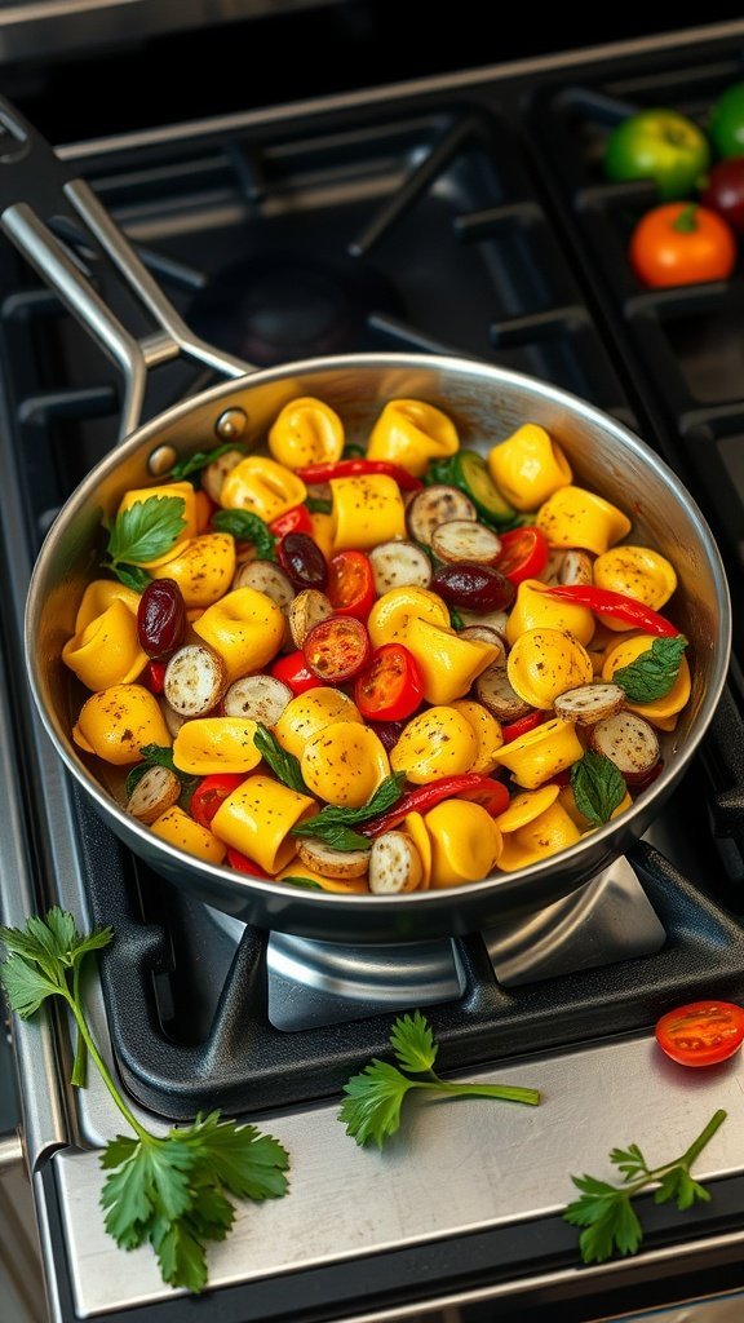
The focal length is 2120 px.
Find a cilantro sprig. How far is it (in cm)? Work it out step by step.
Location: (394, 1085)
Edges: (344, 1101), (535, 1091)
Apparent size = sqrt((535 - 344)**2 + (1101 - 1091)**2) = 191 px
Real size ~ 7.1 cm
Depth = focal length * real size / apparent size = 2120 * 7.1 / 191 = 78.8 cm
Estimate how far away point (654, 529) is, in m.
0.932
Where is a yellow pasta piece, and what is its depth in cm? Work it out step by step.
Location: (262, 821)
Edges: (218, 836), (314, 802)
Apparent size = sqrt((314 - 218)**2 + (836 - 802)**2) = 102 px
Real size ~ 3.9 cm
Depth = focal length * real size / apparent size = 2120 * 3.9 / 102 = 81.1 cm
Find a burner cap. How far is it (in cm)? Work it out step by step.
Location: (291, 308)
Edges: (189, 318), (397, 296)
Apparent size = sqrt((397 - 189)**2 + (318 - 296)**2) = 209 px
Real size ~ 10.4 cm
Depth = focal length * real size / apparent size = 2120 * 10.4 / 209 = 105.5 cm
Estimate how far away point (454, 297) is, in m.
1.097
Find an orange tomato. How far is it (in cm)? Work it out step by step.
Location: (682, 246)
Edges: (629, 250), (735, 243)
Apparent size = sqrt((735 - 629)**2 + (250 - 243)**2) = 106 px
Real size ~ 5.3 cm
Depth = focal length * real size / apparent size = 2120 * 5.3 / 106 = 106.0 cm
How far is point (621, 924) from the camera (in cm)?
87.3
